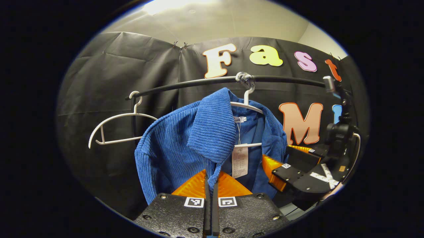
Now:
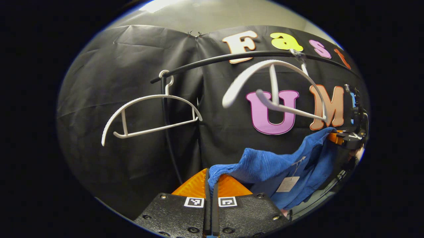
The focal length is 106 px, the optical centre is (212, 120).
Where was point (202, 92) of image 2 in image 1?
[176, 105]
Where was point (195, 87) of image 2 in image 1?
[170, 100]
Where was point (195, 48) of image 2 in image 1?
[177, 61]
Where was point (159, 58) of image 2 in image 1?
[140, 71]
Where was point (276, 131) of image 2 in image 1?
hidden
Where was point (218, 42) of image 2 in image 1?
[199, 55]
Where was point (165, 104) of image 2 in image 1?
[133, 119]
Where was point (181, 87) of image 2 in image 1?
[156, 99]
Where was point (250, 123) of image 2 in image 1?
hidden
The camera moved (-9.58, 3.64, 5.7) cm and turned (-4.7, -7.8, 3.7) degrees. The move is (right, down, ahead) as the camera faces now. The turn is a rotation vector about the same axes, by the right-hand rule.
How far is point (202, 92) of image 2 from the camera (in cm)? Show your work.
Match in image 1: (176, 105)
Lens distortion: too large to triangulate
Estimated depth ≈ 65.5 cm
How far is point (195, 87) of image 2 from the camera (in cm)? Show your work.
Match in image 1: (170, 100)
Lens distortion: too large to triangulate
Estimated depth ≈ 60.1 cm
